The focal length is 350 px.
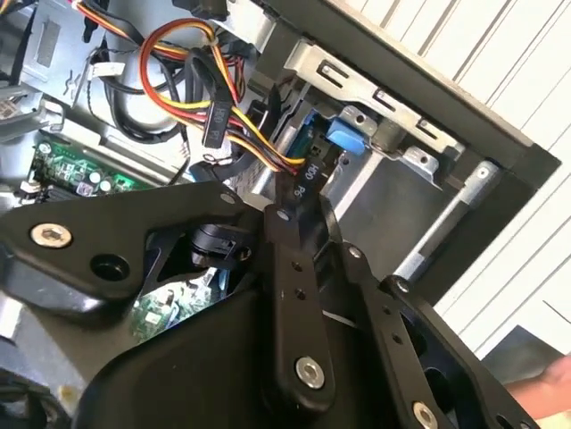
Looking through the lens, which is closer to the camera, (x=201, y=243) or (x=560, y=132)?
(x=201, y=243)

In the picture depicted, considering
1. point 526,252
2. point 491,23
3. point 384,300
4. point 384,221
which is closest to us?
point 384,300

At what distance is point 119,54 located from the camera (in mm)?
267

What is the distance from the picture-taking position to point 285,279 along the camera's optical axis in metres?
0.085

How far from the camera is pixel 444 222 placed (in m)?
0.164

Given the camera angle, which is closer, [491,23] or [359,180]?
[359,180]

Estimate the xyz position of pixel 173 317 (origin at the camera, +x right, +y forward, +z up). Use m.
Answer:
(-0.114, 0.359, -0.106)

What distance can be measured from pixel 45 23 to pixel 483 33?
32.0cm

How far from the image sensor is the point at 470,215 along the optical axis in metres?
0.159

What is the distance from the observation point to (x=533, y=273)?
402 millimetres

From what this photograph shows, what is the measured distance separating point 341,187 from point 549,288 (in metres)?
0.386

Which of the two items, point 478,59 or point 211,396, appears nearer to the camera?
point 211,396

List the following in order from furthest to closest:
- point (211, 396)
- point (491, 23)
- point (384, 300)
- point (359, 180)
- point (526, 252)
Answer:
point (526, 252)
point (491, 23)
point (359, 180)
point (384, 300)
point (211, 396)

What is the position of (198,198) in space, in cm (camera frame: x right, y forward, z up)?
(-2.5, 10.2, 0.4)

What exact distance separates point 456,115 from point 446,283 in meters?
0.081

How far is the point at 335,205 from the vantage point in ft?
0.570

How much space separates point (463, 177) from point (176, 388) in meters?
0.144

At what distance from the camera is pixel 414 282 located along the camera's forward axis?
0.567 ft

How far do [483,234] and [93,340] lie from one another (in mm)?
161

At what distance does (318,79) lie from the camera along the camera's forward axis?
0.435 ft

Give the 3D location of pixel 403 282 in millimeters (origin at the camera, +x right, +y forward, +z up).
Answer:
(41, 120, -24)

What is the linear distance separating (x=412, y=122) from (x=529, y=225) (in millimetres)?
316

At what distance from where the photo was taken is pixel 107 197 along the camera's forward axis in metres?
0.084
